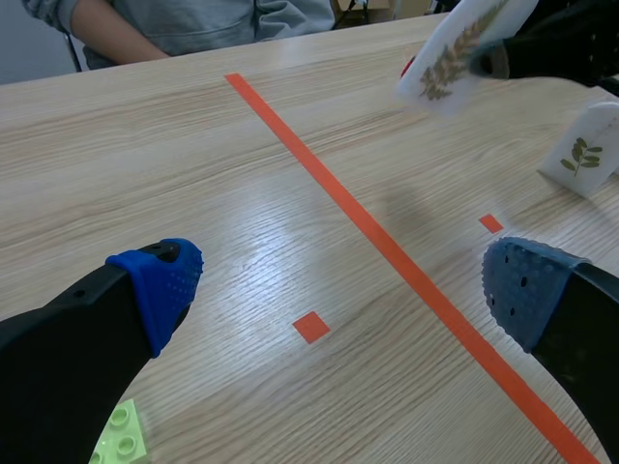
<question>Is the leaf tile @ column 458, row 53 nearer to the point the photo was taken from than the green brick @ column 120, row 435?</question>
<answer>no</answer>
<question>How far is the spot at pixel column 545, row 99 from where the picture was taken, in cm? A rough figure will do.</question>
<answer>Looks like 54 centimetres.</answer>
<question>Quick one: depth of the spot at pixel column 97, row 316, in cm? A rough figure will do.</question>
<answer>Approximately 7 centimetres.</answer>
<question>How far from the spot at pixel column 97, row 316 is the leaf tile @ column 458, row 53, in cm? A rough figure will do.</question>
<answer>Roughly 30 centimetres in a straight line.</answer>
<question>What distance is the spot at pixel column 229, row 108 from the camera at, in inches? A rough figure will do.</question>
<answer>The camera is 17 inches from the spot at pixel column 229, row 108.</answer>
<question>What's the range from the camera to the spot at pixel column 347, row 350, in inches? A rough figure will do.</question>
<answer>Its depth is about 11 inches.</answer>
